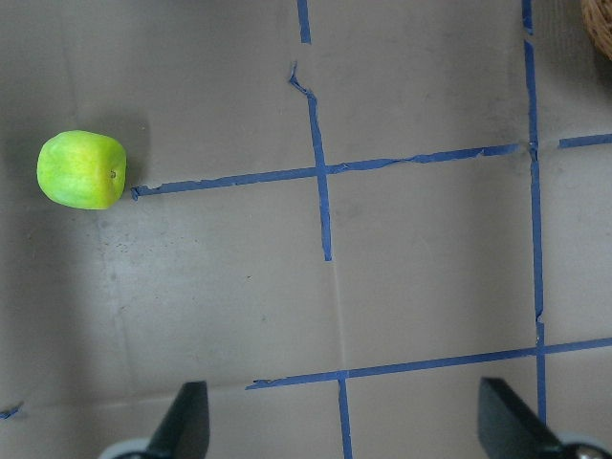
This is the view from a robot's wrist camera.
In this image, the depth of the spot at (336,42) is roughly 18 in.
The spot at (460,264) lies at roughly 20 in from the camera.
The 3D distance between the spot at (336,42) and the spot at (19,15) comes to 13 in.
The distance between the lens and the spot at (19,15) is 18 in.
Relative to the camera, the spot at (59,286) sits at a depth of 19 in.
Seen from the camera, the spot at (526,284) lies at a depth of 20 in.
